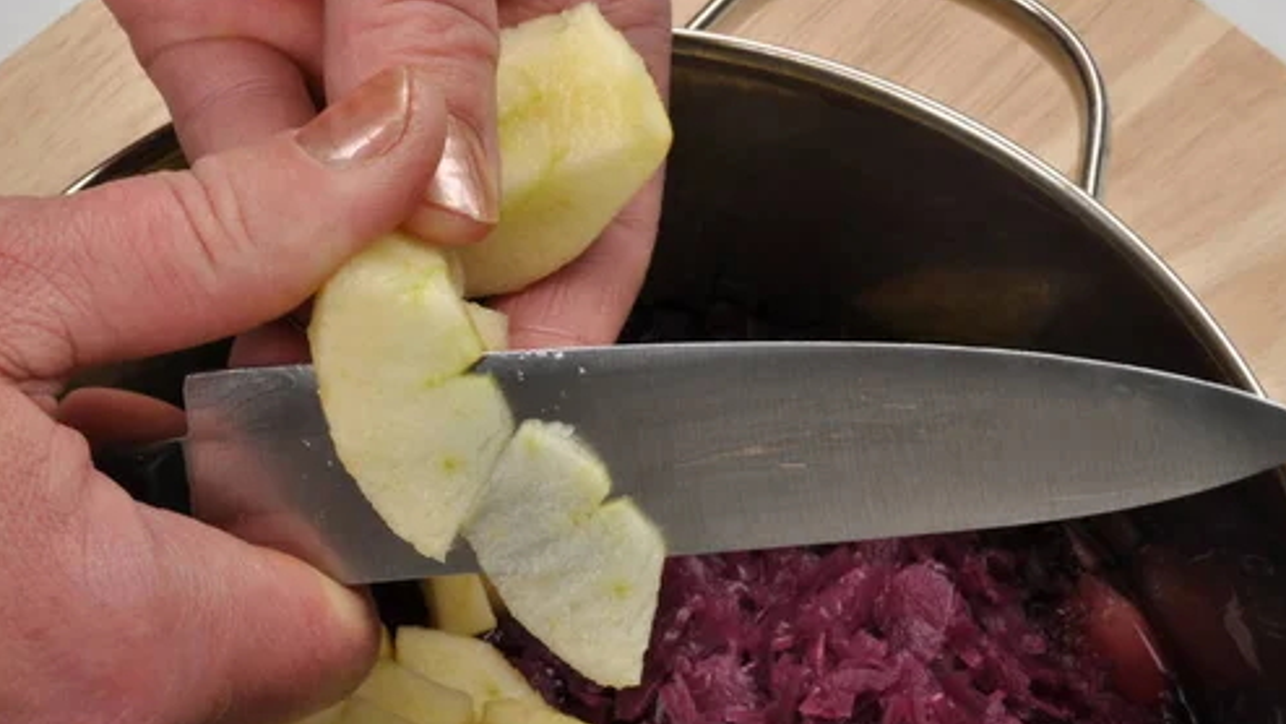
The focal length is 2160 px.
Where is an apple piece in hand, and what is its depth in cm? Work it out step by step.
Pixel: (407, 389)
Opposite edges: (376, 243), (443, 558)
Apparent size = sqrt((443 - 376)^2 + (558 - 243)^2) = 322 px
Real size: about 4.7 cm
Depth = focal length * real size / apparent size = 2160 * 4.7 / 322 = 31.5 cm
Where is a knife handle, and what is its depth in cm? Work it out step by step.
Pixel: (149, 472)
Opposite edges: (95, 449), (188, 490)
Apparent size = sqrt((188 - 95)^2 + (490 - 449)^2) = 102 px
Real size: about 1.7 cm
Depth = focal length * real size / apparent size = 2160 * 1.7 / 102 = 36.0 cm
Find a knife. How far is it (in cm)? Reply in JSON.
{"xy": [756, 449], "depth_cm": 34.1}
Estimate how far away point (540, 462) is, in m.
0.330
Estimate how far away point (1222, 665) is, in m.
0.427
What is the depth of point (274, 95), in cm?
36.2
